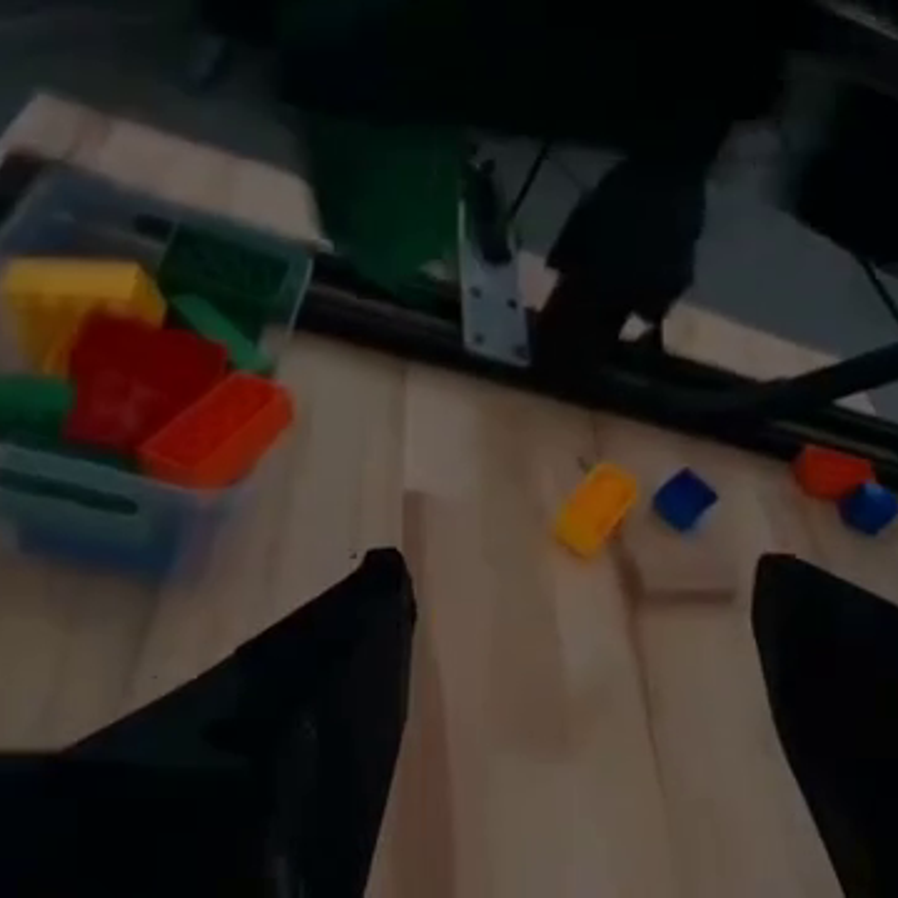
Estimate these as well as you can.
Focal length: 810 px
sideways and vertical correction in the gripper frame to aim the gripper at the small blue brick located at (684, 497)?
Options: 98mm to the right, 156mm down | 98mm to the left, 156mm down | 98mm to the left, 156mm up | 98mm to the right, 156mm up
98mm to the right, 156mm down

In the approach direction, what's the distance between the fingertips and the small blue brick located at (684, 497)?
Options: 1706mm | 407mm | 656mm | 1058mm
407mm

